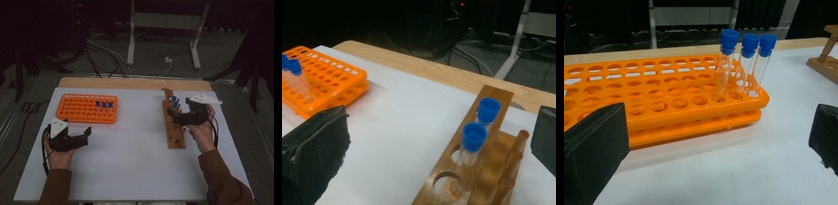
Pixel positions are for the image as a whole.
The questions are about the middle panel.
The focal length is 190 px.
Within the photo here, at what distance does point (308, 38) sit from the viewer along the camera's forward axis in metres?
1.13

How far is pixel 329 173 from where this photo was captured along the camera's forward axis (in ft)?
0.24

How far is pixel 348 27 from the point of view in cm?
137.7

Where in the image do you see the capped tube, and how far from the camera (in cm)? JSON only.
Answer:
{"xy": [471, 141], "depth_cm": 12.3}

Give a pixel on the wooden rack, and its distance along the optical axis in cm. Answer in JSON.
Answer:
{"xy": [479, 171], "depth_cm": 15.0}

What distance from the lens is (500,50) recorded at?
173.2 cm

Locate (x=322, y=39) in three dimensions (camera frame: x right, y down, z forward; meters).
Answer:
(-0.623, -0.407, 1.216)

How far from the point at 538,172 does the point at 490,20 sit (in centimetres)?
148.5

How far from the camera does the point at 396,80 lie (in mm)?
402

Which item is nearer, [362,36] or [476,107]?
[476,107]

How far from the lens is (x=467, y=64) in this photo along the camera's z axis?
1602 mm

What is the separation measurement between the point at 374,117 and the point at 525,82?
1347 mm

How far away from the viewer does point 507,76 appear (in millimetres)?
1416

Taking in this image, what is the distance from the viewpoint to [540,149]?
0.274 ft

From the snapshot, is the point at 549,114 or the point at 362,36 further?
the point at 362,36

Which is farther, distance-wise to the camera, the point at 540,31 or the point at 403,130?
the point at 540,31

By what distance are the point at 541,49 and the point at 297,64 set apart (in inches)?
75.77

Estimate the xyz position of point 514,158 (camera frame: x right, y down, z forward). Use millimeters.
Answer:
(87, 51, 171)

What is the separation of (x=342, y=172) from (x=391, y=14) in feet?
4.77
